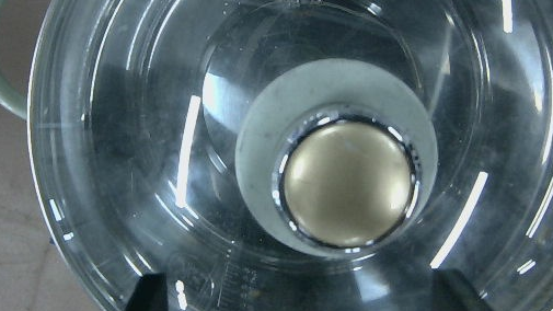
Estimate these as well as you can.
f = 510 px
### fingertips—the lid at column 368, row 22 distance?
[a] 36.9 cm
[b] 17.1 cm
[b]

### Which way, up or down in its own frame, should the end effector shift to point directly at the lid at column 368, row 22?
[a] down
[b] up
[b]

